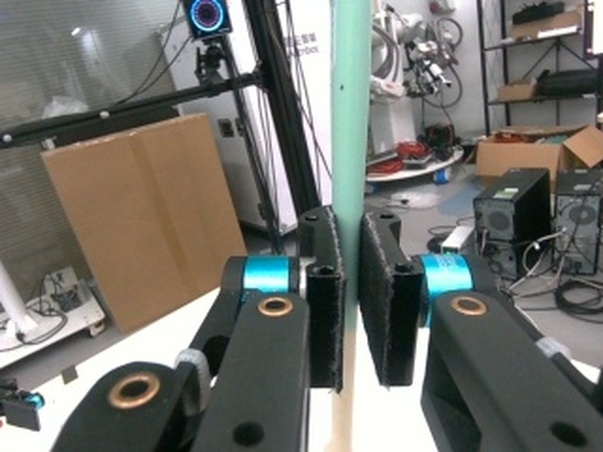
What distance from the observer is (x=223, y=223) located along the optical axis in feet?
7.202

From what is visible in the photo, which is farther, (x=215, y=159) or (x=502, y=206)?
(x=215, y=159)

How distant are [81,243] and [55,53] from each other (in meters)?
1.188

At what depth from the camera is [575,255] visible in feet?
5.312

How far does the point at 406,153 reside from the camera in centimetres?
311.9

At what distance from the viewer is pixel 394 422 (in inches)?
16.52

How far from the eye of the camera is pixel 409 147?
122.24 inches

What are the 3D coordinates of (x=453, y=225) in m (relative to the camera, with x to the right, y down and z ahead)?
(0.882, -0.005, 2.371)

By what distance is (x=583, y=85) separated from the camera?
243.2 cm

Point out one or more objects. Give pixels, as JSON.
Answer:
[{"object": "spatula handle", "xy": [349, 113]}]

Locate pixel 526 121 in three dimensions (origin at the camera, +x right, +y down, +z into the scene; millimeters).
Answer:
(1604, -745, 2893)

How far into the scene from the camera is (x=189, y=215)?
6.778 feet

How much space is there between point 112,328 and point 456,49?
10.166ft

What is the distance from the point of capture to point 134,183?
1.890 metres

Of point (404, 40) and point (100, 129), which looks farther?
point (404, 40)

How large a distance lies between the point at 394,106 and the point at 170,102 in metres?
2.295

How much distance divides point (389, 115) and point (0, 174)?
2.577 metres

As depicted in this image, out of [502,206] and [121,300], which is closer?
[502,206]
